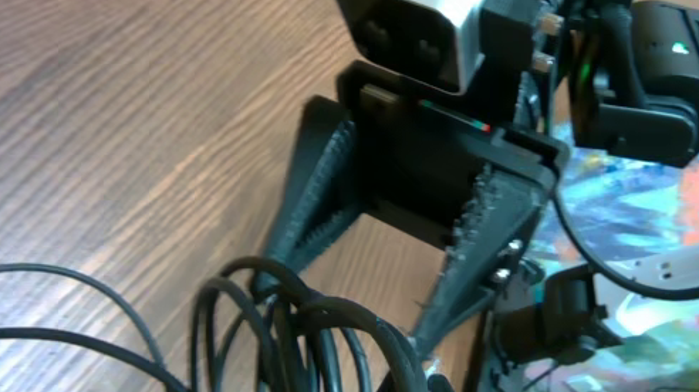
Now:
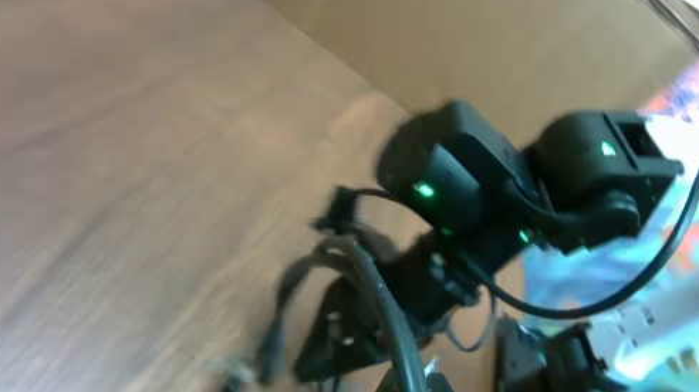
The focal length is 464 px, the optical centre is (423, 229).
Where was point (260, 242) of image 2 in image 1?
[249, 120]
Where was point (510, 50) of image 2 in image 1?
out of view
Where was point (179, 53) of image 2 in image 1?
out of view
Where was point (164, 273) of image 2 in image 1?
[130, 138]
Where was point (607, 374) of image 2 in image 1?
[605, 322]
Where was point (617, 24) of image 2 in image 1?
out of view
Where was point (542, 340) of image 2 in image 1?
[538, 273]
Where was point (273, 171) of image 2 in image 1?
[273, 39]
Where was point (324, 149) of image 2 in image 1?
[335, 25]
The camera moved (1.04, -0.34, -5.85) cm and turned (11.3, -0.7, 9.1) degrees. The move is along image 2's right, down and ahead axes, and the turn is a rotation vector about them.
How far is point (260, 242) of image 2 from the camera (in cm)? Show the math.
In image 1: (249, 120)
Lens distortion: small
With the camera's turn undone = (249, 120) rotated by (-11.3, 0.7, -9.1) degrees = (251, 241)
Parallax in x = 251 - 260 = -9 px, too small to triangulate
Depth ~ 52.7 cm
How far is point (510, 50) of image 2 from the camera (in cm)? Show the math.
In image 1: out of view, so can't triangulate
Depth ~ 86.9 cm
